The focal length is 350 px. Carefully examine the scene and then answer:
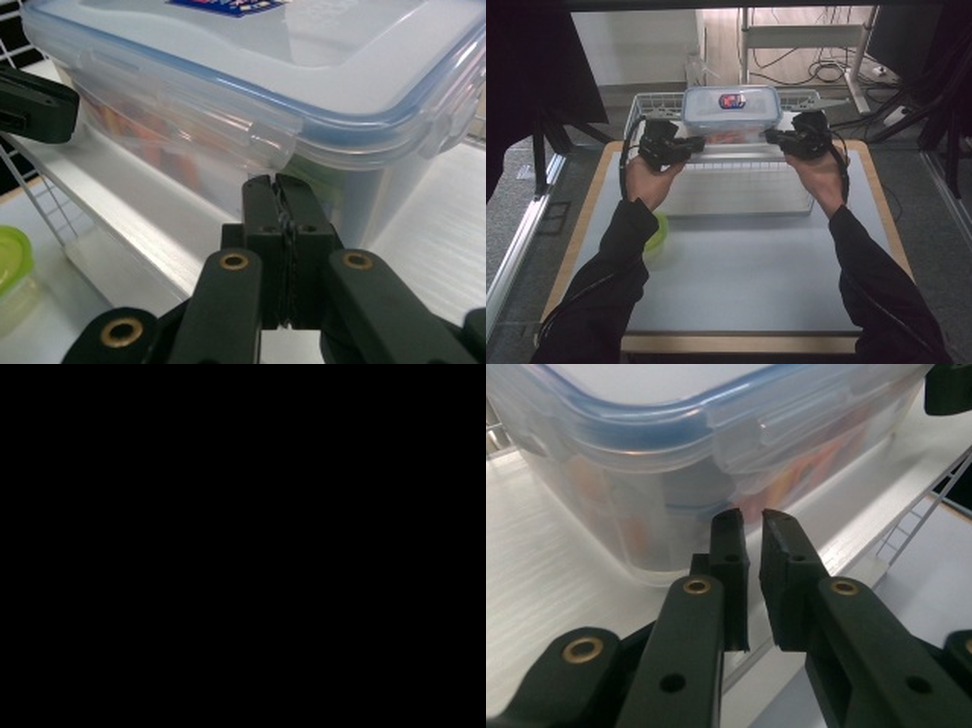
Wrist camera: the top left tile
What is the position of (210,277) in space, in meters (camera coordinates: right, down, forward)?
(-0.006, 0.017, 0.064)

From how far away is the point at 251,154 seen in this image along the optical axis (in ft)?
0.358

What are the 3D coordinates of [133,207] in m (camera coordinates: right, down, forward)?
(-0.050, 0.012, 0.161)

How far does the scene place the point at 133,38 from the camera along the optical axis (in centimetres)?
14.6

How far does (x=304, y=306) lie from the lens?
80 millimetres

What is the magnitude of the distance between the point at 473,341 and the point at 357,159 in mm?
46

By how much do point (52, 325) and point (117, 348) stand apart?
0.347m

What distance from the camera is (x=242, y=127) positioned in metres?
0.101

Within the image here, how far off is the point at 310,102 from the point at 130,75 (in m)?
0.082

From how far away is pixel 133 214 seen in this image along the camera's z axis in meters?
0.158

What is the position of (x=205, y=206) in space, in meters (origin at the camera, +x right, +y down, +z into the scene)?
(-0.018, 0.011, 0.163)

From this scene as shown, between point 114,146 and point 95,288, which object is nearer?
point 114,146

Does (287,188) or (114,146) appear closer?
(287,188)

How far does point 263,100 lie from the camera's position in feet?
0.312

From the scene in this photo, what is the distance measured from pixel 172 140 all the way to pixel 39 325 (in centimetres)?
29.2

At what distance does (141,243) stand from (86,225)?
1.047ft

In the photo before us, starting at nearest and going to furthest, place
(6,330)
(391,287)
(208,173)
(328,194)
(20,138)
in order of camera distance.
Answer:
(391,287) < (328,194) < (208,173) < (20,138) < (6,330)

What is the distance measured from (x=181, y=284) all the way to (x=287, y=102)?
0.066 metres

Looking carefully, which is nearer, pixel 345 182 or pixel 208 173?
pixel 345 182

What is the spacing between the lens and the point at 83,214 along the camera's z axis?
1.445 feet

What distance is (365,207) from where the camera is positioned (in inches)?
4.46

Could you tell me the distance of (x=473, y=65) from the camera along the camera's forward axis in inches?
5.05

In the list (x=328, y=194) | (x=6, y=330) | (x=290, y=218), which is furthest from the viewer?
(x=6, y=330)
